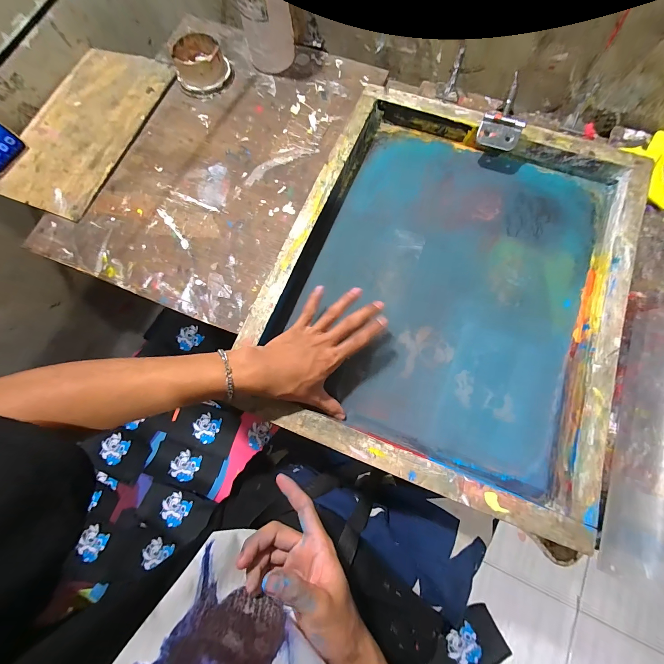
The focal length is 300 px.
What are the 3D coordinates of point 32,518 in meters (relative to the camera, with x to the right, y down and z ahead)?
(-0.194, 0.121, 0.193)

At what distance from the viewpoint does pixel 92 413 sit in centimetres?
25.1

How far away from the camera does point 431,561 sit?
1.289 feet

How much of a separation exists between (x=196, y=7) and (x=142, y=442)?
116.1cm

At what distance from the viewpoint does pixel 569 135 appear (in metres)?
0.46

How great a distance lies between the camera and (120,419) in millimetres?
269

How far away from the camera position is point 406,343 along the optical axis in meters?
0.42

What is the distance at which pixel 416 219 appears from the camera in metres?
0.47

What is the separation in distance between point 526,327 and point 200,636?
19.08 inches

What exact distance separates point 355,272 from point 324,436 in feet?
0.78

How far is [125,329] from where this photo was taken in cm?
97.8

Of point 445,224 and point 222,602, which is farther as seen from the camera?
point 445,224

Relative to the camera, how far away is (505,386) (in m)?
0.40

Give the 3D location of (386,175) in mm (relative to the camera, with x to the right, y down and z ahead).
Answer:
(91, -261, 497)

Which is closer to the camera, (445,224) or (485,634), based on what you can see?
(445,224)

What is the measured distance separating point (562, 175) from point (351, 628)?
2.178ft

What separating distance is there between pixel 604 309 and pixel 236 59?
0.75 m

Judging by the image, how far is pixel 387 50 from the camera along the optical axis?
56.4 cm

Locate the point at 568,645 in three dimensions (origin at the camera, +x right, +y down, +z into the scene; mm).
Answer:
(634, 841, 799)

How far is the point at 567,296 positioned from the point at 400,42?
53.8 cm

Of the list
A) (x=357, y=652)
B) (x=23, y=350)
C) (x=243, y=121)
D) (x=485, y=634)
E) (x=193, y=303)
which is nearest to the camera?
(x=357, y=652)

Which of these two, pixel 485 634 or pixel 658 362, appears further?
pixel 485 634

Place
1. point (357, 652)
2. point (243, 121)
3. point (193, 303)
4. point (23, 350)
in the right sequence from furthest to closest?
1. point (23, 350)
2. point (243, 121)
3. point (193, 303)
4. point (357, 652)
